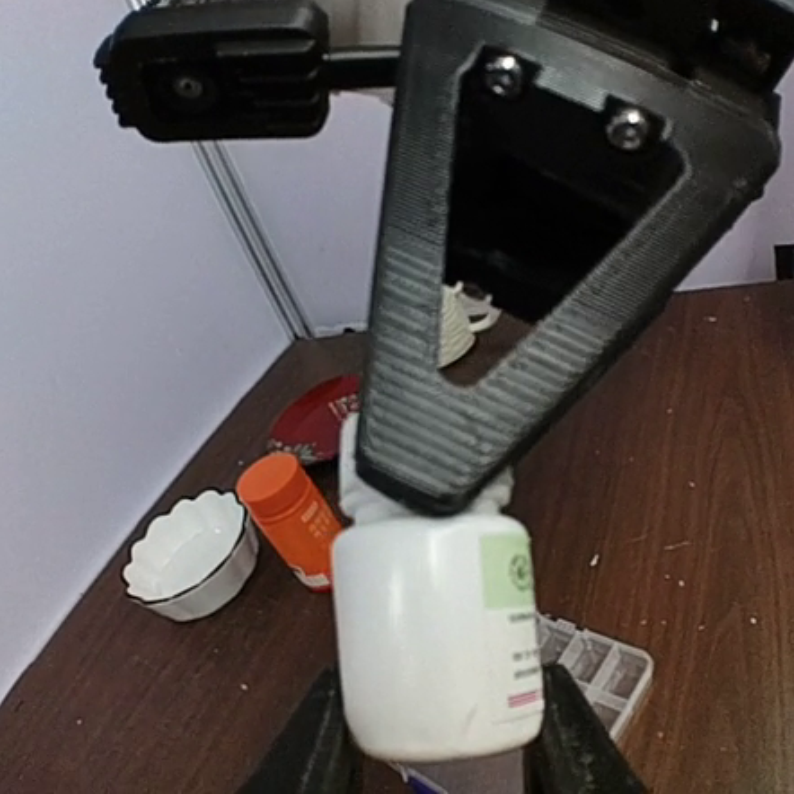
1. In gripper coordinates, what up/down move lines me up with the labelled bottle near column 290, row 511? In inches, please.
In the gripper's frame, the vertical correction needed to align with the labelled bottle near column 290, row 511 is 6.6 inches down.
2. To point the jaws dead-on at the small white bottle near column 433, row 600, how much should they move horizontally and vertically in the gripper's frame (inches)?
Move the gripper 0.1 inches left and 1.3 inches up.
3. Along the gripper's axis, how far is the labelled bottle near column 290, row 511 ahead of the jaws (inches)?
The labelled bottle near column 290, row 511: 10.9 inches.
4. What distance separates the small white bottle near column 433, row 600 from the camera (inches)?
Looks like 2.8 inches.
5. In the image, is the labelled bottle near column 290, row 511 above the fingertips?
Yes.
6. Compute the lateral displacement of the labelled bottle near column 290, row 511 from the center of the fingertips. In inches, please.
It's 4.3 inches left.
